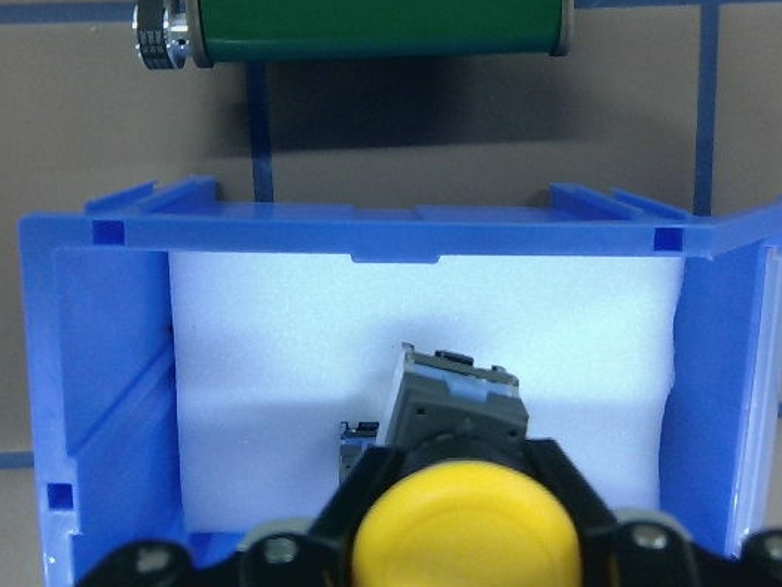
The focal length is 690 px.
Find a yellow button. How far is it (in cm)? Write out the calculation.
Pixel: (464, 523)
Opposite edges: (362, 523), (573, 523)
Size in the image = 573 - 362 = 211 px
Actual size ≈ 3.6 cm
Depth = focal length · actual size / size in the image = 690 · 3.6 / 211 = 11.8 cm
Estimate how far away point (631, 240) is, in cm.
23.5
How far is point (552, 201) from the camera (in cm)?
36.9
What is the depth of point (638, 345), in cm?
35.9
